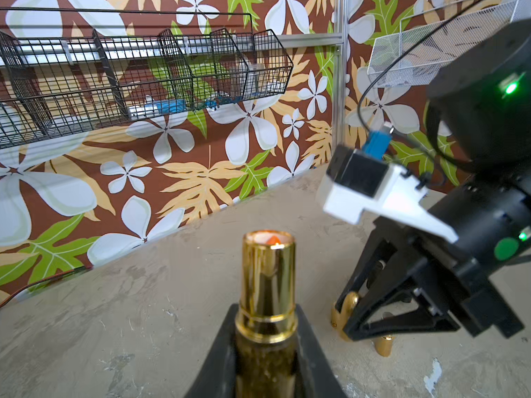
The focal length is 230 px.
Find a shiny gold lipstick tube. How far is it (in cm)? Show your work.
Pixel: (266, 321)
Edge pixels: (237, 314), (295, 314)
Apparent size = 295 − 237 = 58 px
True size ≈ 1.7 cm
Distance from the camera = focal length × true size / apparent size = 230 × 1.7 / 58 = 6.7 cm
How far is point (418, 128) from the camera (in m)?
0.688
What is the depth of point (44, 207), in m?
0.463
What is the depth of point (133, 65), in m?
0.482
